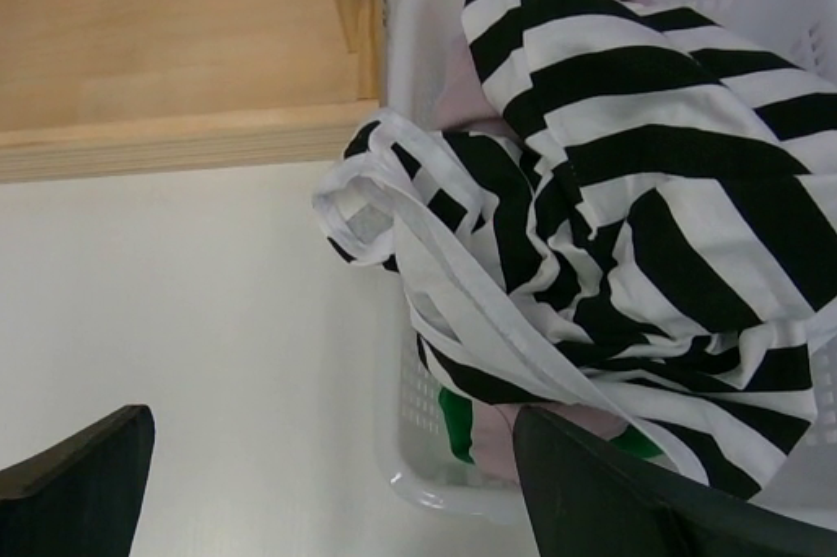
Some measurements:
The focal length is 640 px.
the white basket at (417, 39) left/right of gripper - Right
end effector advance needed to reach the white basket at (417, 39) - 329 millimeters
